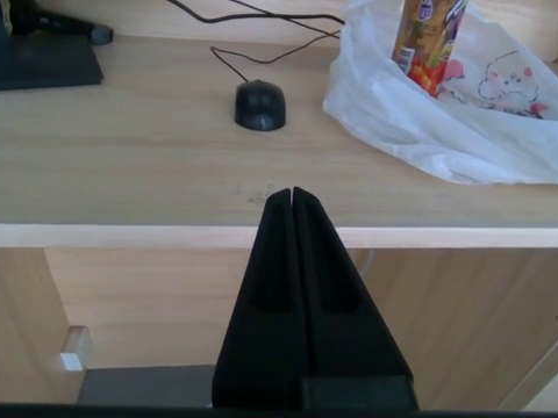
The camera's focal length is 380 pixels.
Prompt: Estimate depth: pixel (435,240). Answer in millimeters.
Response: 275 mm

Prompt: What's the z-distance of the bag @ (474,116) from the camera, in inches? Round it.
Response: 12 in

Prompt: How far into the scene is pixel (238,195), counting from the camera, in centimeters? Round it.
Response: 28 cm

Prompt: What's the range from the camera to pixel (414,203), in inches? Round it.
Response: 12 in

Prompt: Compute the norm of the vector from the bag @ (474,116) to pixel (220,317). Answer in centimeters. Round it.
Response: 89 cm

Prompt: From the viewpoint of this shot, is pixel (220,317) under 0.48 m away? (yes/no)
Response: No

